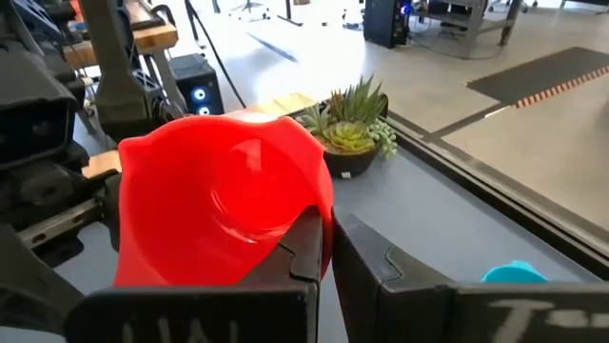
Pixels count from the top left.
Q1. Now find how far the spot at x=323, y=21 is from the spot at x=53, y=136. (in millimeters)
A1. They're about 4342 millimeters apart.

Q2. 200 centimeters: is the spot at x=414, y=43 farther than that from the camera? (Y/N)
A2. Y

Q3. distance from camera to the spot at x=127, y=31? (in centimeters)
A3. Close to 38.2 centimeters.

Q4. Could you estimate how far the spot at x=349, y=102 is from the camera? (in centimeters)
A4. Roughly 45.7 centimeters.

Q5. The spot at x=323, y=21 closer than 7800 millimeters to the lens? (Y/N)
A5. Y

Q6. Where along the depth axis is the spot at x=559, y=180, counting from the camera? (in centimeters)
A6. The spot at x=559, y=180 sits about 153.0 centimeters away.

